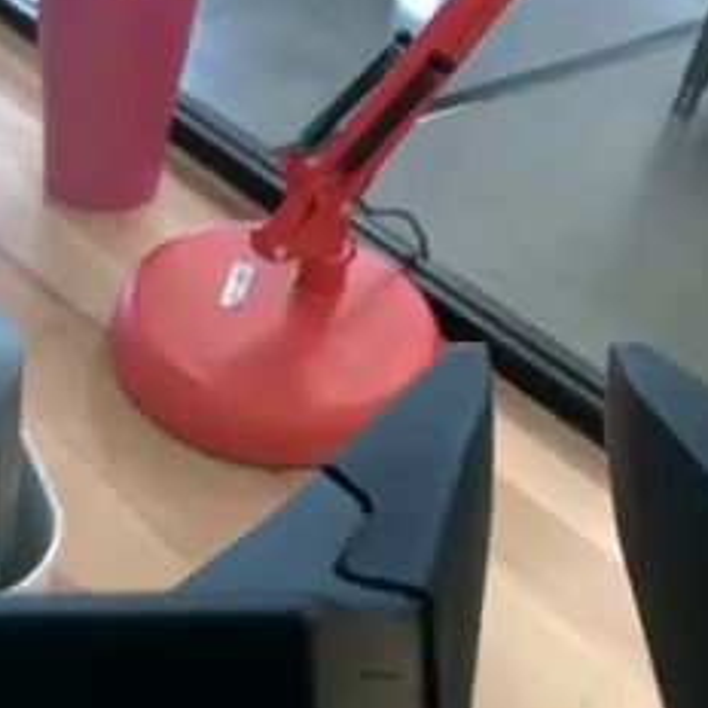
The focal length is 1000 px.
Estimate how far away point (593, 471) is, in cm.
45.4
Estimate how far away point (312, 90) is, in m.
2.621
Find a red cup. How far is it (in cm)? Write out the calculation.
Location: (111, 28)
Edges: (41, 71), (181, 71)
Apparent size = 181 - 41 = 140 px
Physical size ≈ 6.8 cm
Depth = focal length · physical size / apparent size = 1000 · 6.8 / 140 = 48.6 cm
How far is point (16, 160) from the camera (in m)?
0.539
